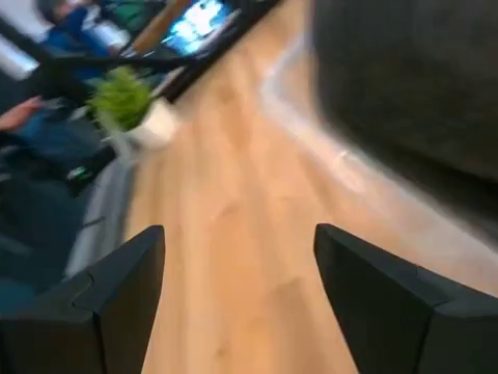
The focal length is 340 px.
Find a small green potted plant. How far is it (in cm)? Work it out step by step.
Pixel: (123, 104)
Edge pixels: (97, 79), (163, 143)
Apparent span = sqrt((163 - 97)^2 + (143 - 79)^2) = 92 px
Actual span: about 16.0 cm
Depth = focal length * actual span / apparent span = 340 * 16.0 / 92 = 59.1 cm
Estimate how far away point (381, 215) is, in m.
0.259
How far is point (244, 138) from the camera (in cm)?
46.6
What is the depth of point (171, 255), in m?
0.437
